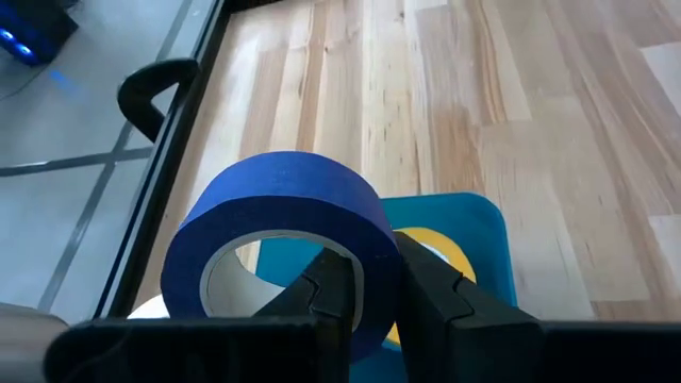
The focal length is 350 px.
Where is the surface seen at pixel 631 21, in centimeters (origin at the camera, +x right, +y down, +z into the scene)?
(24.3, -14.5, 28.7)

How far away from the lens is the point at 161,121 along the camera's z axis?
1.307 ft

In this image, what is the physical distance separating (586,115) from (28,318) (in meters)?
0.34

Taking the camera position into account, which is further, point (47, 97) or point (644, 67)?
point (47, 97)

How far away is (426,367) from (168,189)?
1.047ft

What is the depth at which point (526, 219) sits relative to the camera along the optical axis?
0.745 feet

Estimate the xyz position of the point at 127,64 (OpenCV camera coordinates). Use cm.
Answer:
(-153.0, -92.5, 242.0)

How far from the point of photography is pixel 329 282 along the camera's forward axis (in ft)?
0.24

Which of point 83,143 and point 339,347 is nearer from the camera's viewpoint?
point 339,347

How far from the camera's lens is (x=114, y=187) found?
5.756 feet

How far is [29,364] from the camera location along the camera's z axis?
0.375ft

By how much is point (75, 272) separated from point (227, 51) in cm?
161.5

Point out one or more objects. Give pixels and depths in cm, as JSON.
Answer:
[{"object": "blue tape roll", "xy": [286, 230], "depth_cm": 7.8}]

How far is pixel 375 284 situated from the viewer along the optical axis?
0.08 m

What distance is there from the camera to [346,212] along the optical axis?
0.251 ft

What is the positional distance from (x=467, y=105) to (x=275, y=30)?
10.55 inches

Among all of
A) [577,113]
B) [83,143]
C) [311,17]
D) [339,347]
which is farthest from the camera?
[83,143]

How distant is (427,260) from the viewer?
0.273 feet
